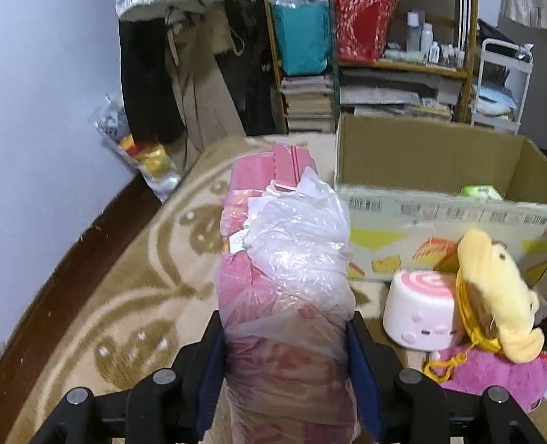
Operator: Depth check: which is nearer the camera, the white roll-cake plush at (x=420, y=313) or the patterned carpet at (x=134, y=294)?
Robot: The white roll-cake plush is in front.
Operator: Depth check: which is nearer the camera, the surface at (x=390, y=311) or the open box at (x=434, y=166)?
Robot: The surface at (x=390, y=311) is in front.
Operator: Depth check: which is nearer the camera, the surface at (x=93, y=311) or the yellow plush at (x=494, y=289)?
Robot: The yellow plush at (x=494, y=289) is in front.
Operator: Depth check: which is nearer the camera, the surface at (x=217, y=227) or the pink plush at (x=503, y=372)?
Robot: The pink plush at (x=503, y=372) is in front.
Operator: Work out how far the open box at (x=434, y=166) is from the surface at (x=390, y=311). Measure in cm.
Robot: Estimated: 20.2 cm.
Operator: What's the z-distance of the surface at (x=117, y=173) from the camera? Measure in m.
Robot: Around 1.123 m.
